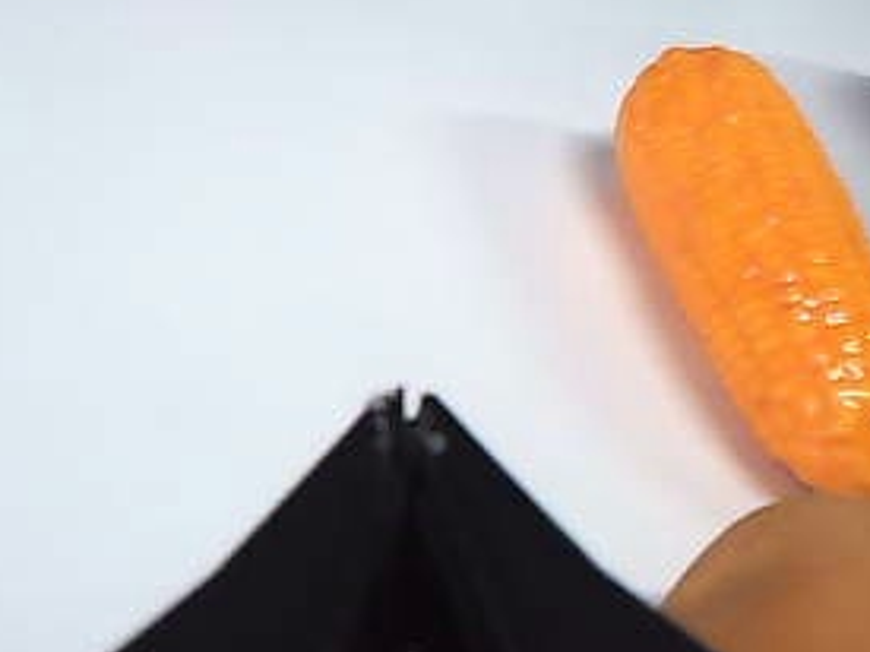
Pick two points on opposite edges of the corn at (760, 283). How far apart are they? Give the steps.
True span ≈ 4.7 cm
Edges: (684, 325), (865, 226)
Apparent span = √((865 - 684)² + (325 - 226)²) = 206 px
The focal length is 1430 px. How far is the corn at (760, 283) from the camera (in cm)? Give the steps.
Depth = focal length × true span / apparent span = 1430 × 4.7 / 206 = 32.6 cm
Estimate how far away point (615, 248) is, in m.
0.374
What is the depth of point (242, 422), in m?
0.283
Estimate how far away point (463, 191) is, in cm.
37.2
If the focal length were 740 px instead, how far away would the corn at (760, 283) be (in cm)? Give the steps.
Depth = focal length × true span / apparent span = 740 × 4.7 / 206 = 16.9 cm
